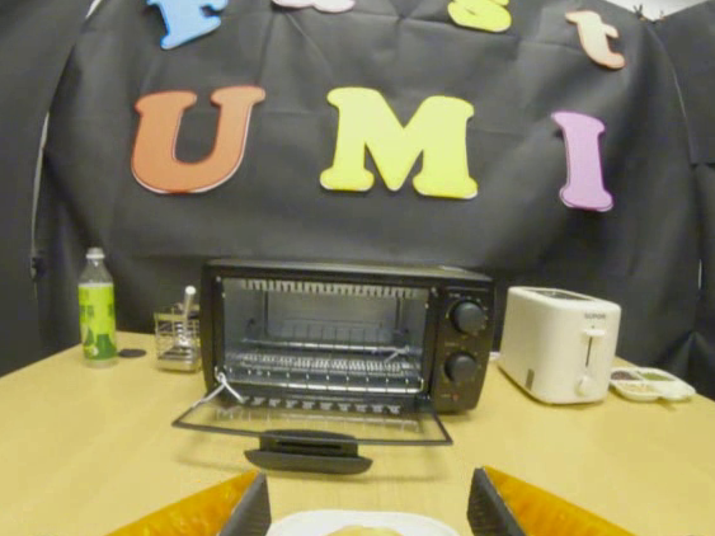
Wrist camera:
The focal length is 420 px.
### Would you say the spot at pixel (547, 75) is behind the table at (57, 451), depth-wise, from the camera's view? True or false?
True

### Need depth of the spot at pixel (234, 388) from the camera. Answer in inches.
The spot at pixel (234, 388) sits about 17.6 inches away.

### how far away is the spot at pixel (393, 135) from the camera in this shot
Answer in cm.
Close to 91.2 centimetres.

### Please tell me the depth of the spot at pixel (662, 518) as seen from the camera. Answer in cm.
The depth is 22.7 centimetres.

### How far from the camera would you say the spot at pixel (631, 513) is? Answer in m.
Its depth is about 0.245 metres.

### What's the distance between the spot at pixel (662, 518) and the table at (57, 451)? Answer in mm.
Approximately 590 millimetres.

